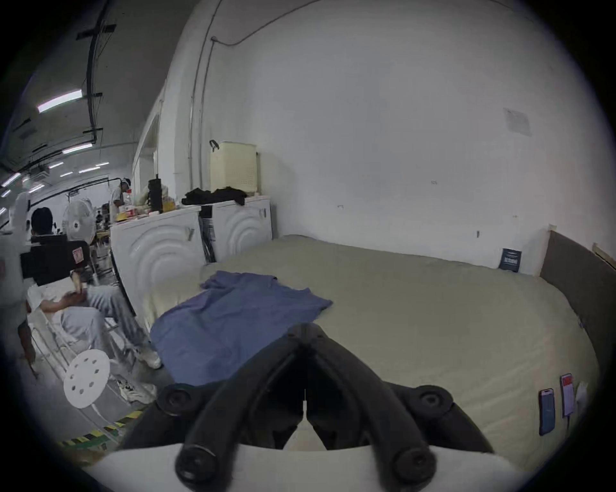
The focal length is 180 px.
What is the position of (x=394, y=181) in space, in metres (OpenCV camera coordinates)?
(0.552, -0.415, 1.041)

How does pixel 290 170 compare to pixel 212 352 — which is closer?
pixel 212 352

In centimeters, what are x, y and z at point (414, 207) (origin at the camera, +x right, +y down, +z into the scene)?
(67.3, -24.5, 101.1)

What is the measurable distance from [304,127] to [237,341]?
148.2cm

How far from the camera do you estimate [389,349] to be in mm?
392

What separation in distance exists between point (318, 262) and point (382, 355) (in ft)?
2.021

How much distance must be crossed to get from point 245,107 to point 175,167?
970 mm

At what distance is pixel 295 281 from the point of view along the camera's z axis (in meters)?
0.766

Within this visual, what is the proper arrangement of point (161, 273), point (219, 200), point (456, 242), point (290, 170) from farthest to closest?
point (290, 170) → point (219, 200) → point (456, 242) → point (161, 273)

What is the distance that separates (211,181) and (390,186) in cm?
141.8

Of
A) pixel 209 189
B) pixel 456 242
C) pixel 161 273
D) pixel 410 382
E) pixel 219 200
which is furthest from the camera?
pixel 209 189

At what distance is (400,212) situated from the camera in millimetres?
1072

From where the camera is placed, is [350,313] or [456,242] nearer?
[350,313]

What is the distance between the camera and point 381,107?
3.016ft

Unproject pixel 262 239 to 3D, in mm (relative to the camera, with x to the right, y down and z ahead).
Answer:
(-375, -58, 1481)

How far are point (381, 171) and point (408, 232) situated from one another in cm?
43.5

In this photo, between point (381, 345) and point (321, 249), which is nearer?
point (381, 345)

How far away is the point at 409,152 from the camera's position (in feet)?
3.052

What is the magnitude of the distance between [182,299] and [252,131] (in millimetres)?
1671

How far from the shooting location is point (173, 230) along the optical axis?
84.4 centimetres

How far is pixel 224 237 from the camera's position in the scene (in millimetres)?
1158

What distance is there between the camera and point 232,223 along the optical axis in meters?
1.196

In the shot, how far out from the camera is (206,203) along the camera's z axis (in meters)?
1.110
